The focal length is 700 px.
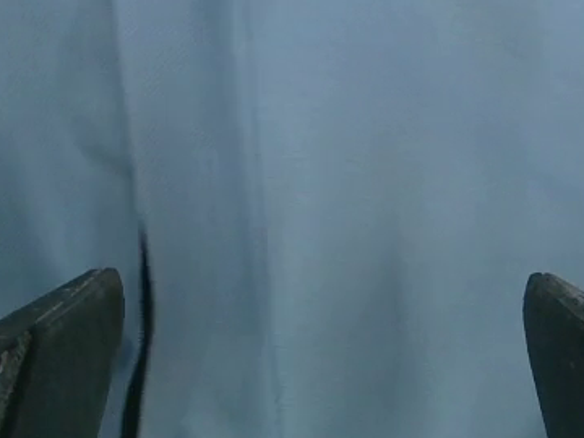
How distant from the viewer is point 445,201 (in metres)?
0.230

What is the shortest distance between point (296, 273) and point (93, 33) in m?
0.093

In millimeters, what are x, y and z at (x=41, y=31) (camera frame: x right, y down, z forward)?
(-73, -55, 206)

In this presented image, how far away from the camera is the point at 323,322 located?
216mm

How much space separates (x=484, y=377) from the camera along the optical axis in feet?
0.746

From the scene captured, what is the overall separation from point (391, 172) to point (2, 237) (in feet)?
0.388

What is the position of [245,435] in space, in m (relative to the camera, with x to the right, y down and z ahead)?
(-0.013, 0.062, 0.203)

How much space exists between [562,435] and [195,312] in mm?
110

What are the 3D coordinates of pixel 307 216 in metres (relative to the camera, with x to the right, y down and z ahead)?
(0.005, -0.001, 0.217)

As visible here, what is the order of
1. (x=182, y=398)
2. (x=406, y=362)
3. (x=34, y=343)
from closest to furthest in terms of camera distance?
(x=34, y=343) < (x=182, y=398) < (x=406, y=362)

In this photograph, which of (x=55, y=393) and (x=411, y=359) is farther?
(x=411, y=359)

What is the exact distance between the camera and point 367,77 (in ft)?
0.739

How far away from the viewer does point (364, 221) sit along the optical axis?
223mm

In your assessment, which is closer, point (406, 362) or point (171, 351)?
point (171, 351)

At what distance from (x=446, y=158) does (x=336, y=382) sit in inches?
3.19

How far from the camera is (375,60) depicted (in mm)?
226

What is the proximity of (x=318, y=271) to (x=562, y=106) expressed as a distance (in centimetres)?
10.3

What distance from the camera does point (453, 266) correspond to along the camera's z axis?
229 mm

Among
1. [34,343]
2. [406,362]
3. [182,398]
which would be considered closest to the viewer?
[34,343]

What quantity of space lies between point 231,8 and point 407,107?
0.065 meters

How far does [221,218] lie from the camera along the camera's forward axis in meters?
0.207

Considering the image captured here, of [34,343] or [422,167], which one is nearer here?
[34,343]

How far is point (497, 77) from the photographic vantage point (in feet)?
0.768
